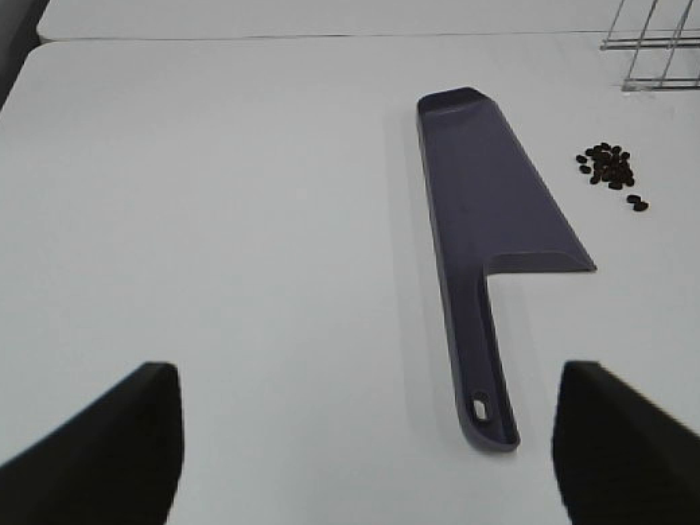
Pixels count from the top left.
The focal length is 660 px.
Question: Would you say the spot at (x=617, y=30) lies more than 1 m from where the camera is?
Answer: no

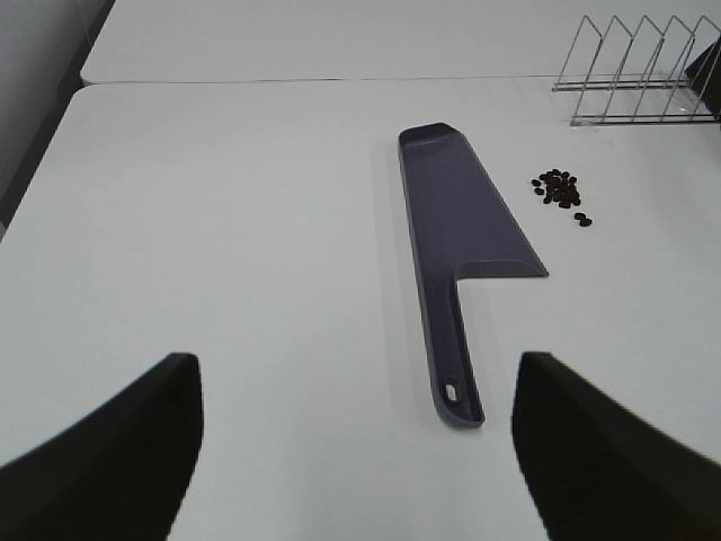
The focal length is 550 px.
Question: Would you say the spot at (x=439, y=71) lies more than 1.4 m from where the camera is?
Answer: no

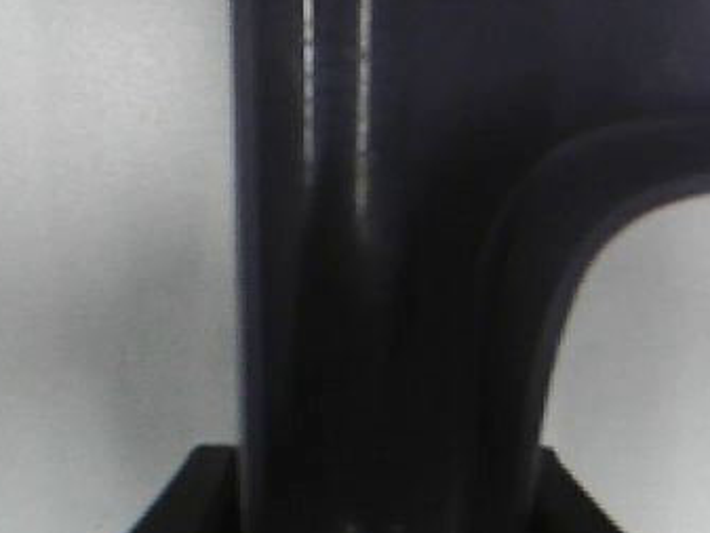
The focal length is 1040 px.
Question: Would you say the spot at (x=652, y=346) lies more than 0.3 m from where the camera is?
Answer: no

